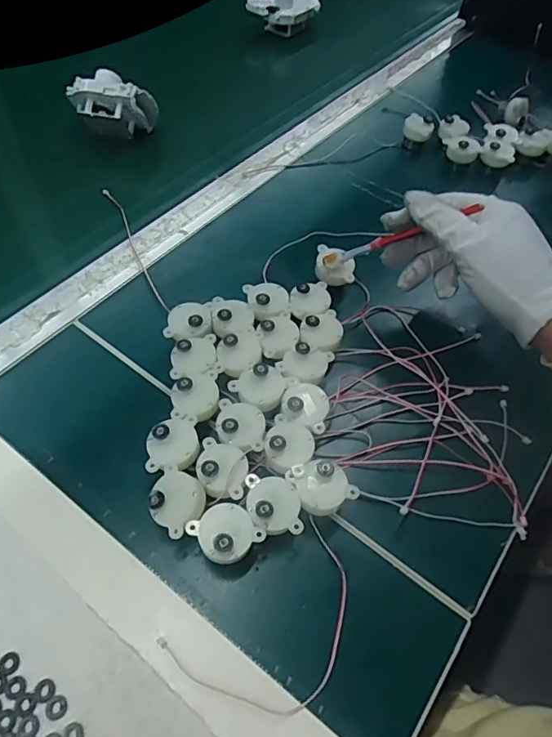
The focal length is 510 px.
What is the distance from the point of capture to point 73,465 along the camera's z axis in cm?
33.6

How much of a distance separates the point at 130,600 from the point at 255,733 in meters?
0.10

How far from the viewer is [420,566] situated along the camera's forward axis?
1.024 feet

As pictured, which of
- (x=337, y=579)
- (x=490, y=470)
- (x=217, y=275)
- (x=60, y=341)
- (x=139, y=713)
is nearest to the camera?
(x=139, y=713)

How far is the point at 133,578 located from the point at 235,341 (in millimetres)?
167

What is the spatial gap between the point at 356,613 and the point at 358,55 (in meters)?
0.70

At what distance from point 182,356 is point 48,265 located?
2.341ft

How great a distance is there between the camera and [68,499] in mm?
323

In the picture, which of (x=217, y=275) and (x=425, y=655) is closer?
(x=425, y=655)

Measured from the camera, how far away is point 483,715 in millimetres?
393

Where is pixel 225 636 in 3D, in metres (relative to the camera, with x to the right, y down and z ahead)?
(-0.028, 0.149, 0.283)

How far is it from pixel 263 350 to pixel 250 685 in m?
0.21

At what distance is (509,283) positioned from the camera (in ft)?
1.07

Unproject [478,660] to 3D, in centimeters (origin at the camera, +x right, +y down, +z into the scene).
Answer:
(35.2, 50.6, 88.2)

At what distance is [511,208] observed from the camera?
0.34 metres

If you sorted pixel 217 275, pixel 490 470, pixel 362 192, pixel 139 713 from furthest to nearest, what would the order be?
1. pixel 362 192
2. pixel 217 275
3. pixel 490 470
4. pixel 139 713

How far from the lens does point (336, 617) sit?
290 mm

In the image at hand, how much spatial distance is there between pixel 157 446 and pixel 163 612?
0.313 feet

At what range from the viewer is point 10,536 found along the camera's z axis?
0.31 metres

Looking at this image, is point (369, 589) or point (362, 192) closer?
point (369, 589)

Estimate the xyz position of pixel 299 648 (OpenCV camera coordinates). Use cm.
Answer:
(1.3, 15.5, 28.2)

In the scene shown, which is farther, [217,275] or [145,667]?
[217,275]

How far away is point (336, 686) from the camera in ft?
0.90
